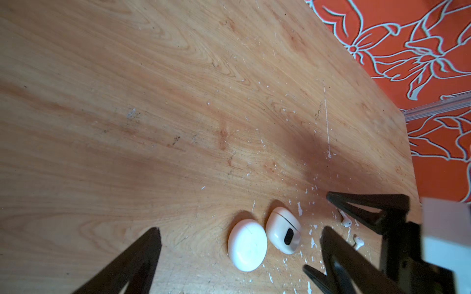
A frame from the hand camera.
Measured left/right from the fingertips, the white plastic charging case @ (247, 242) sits 0.011 m right.
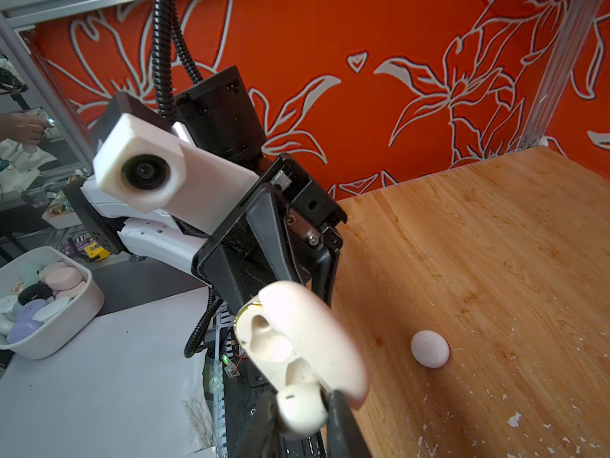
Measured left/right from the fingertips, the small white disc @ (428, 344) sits 0.179 m right.
